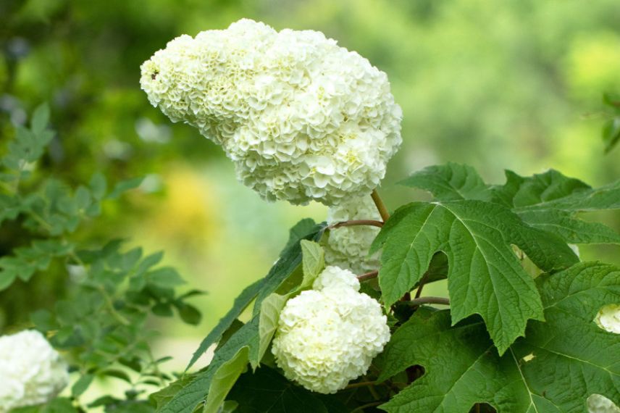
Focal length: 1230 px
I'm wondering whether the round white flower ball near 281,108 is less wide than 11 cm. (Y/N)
N
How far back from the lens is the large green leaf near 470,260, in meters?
1.034 m or so.
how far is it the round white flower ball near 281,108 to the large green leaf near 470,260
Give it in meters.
approx 0.205 m
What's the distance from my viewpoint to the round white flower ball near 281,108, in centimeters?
Somewhere near 103.8 cm.
